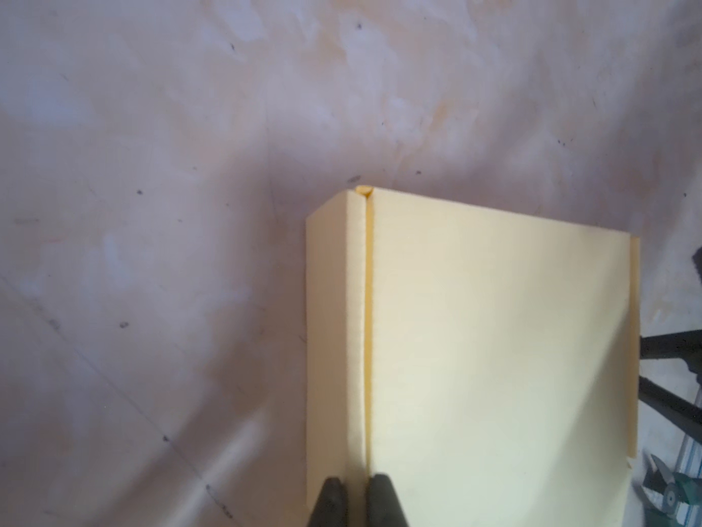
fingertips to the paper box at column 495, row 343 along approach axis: 0.037 m
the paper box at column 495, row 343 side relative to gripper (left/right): right
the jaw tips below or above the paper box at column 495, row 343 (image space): below
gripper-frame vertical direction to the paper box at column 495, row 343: up
